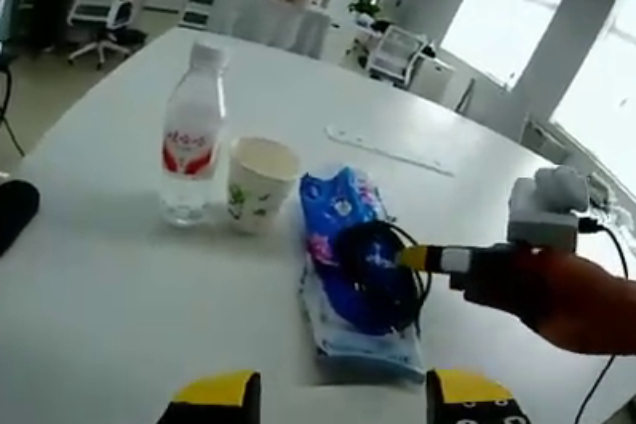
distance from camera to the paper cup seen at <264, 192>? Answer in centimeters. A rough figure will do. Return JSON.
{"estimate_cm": 30}
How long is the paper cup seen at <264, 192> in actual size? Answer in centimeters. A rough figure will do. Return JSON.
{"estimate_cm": 9}
